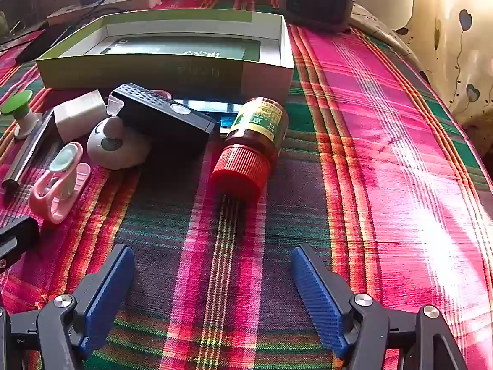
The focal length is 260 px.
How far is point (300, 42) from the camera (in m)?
0.290
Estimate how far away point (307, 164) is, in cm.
15.8
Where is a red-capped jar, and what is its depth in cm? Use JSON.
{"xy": [253, 143], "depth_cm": 12.8}
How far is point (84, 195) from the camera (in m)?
0.145
